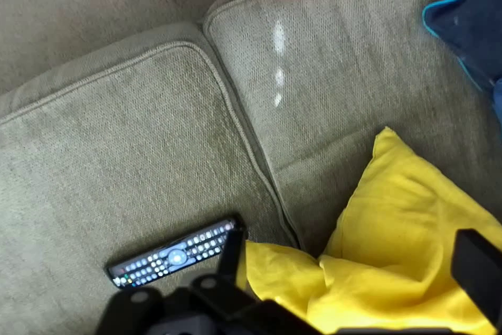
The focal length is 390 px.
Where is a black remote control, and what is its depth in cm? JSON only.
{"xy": [195, 247], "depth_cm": 56.0}
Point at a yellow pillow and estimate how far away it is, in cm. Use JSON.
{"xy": [378, 283], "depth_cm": 39.5}
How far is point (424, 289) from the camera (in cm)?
39.6
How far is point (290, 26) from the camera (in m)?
0.487
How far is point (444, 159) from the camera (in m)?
0.534
